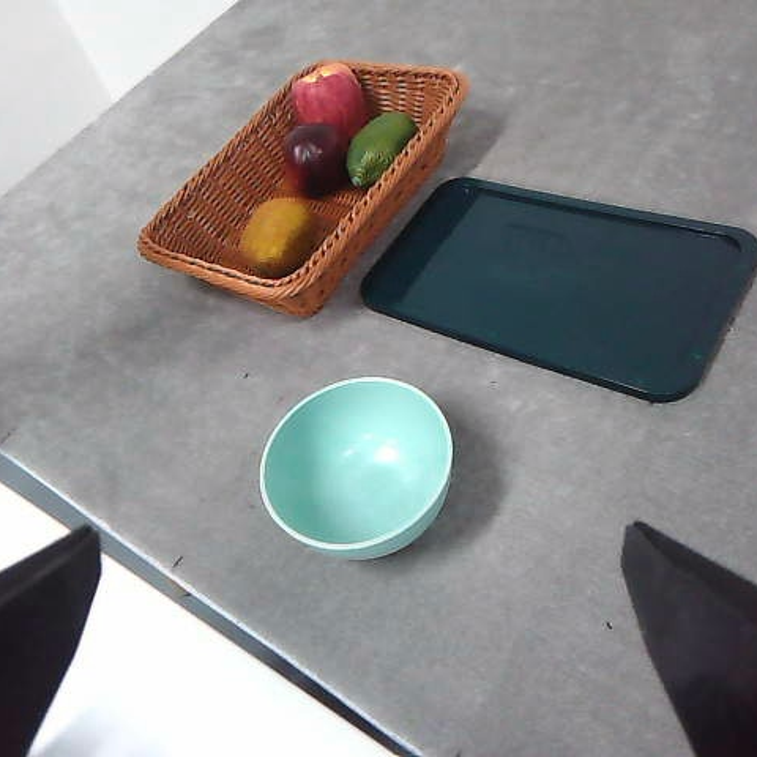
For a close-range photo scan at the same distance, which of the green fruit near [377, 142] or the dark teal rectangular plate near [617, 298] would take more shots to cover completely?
the dark teal rectangular plate

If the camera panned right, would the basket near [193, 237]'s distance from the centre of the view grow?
yes

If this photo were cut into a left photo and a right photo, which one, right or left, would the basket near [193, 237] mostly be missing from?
right

